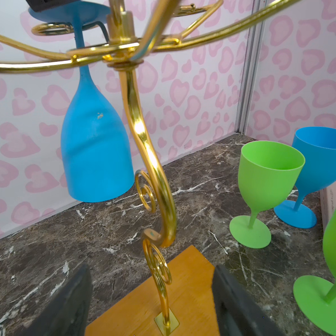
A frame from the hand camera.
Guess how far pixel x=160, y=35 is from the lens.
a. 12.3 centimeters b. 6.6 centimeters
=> b
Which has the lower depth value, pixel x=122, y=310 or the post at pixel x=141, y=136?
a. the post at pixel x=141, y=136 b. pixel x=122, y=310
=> a
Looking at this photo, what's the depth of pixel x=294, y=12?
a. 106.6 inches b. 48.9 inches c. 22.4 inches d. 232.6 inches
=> c
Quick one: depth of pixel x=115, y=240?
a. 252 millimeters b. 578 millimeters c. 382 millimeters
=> c
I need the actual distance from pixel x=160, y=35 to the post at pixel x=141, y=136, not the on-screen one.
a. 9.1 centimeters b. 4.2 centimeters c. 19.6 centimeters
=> b
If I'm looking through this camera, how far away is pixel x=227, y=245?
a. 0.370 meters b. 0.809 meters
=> a
